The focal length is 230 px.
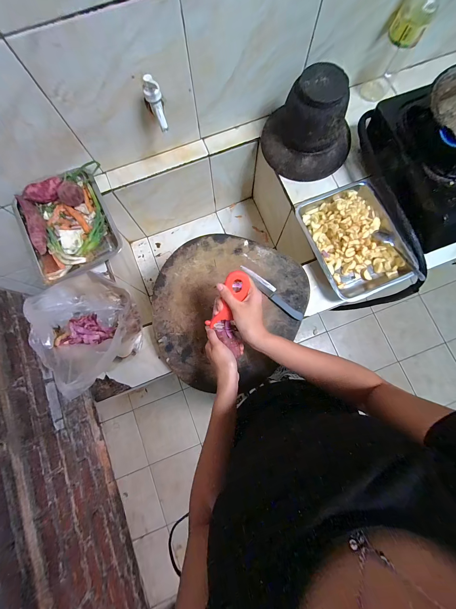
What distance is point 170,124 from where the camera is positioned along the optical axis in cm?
60.0

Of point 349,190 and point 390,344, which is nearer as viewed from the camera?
point 349,190

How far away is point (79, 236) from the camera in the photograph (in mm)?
598

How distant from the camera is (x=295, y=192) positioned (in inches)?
25.88

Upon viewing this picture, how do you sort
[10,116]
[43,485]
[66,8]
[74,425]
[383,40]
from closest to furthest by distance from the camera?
[66,8] < [10,116] < [383,40] < [43,485] < [74,425]

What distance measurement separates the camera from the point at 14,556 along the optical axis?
0.721 m

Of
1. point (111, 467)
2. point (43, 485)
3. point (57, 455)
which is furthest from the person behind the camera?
point (111, 467)

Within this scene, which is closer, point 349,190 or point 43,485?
point 349,190

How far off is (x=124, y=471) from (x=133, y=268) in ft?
3.552

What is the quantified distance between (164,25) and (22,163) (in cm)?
44.2

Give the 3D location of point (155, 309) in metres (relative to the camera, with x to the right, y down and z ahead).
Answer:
(-0.168, 0.011, 0.537)

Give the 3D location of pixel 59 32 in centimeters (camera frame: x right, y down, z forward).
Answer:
(-28.5, -45.9, 39.2)

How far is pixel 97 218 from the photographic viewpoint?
24.15 inches

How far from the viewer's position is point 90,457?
1107 mm

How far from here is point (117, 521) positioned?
3.659ft

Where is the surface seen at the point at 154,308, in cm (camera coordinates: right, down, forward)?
(-17.2, 1.0, 53.8)

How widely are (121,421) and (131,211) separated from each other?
3.623 ft

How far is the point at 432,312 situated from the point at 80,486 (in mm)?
1960

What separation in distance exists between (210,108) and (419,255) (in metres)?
0.650

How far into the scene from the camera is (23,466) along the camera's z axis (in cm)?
82.0

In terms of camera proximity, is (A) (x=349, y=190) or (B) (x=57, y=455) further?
(B) (x=57, y=455)

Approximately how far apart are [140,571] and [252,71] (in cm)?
196.5

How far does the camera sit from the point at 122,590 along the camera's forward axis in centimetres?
99.2
